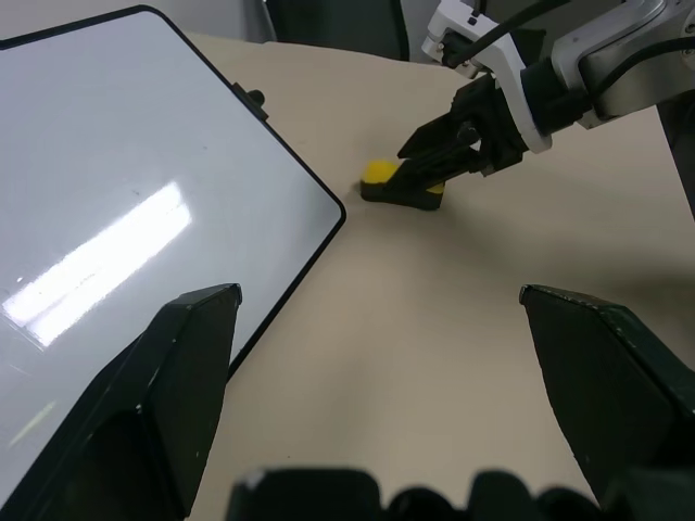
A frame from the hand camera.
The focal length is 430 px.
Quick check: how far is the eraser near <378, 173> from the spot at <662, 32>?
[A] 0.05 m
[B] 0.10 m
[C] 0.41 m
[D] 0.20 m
D
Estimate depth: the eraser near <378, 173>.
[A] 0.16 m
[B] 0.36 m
B
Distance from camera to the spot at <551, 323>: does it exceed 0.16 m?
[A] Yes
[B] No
B
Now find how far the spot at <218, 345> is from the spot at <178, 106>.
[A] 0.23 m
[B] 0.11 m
A
